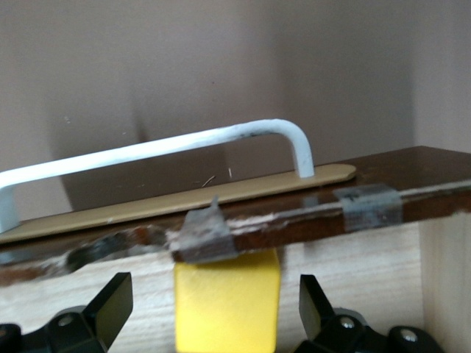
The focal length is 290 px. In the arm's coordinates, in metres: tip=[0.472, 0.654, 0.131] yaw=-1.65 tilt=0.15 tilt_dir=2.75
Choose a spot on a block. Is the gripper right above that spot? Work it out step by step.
Block: at (226, 301)
Spot straight below the gripper: (218, 281)
Error right in the picture ≈ 0.006 m
Error up in the picture ≈ -0.003 m
Picture right, in the arm's axes = (cos(yaw), sin(yaw)) = (cos(-1.65), sin(-1.65)) = (-0.079, -0.997)
Picture up, in the arm's axes = (-sin(yaw), cos(yaw)) = (0.997, -0.079)
Move = error right × picture right + error up × picture up = 0.006 × (-0.079, -0.997) + (-0.003) × (0.997, -0.079) = (-0.003, -0.006) m
Goal = tip + move = (0.472, 0.654) + (-0.003, -0.006) = (0.469, 0.648) m
Distance to move = √((-0.003)² + (-0.006)²) = 0.007 m
Lined up (within 0.02 m)? 0.007 < 0.02, so yes
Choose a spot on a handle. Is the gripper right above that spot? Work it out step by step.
Handle: at (169, 143)
Spot straight below the gripper: (218, 281)
Error right in the picture ≈ -0.022 m
Error up in the picture ≈ 0.079 m
Picture right, in the arm's axes = (cos(yaw), sin(yaw)) = (cos(-1.65), sin(-1.65)) = (-0.079, -0.997)
Picture up, in the arm's axes = (-sin(yaw), cos(yaw)) = (0.997, -0.079)
Move = error right × picture right + error up × picture up = -0.022 × (-0.079, -0.997) + 0.079 × (0.997, -0.079) = (0.081, 0.016) m
Goal = tip + move = (0.472, 0.654) + (0.081, 0.016) = (0.553, 0.670) m
Distance to move = √(0.081² + 0.016²) = 0.083 m
Lined up (within 0.02 m)? 0.083 ≥ 0.02, so no
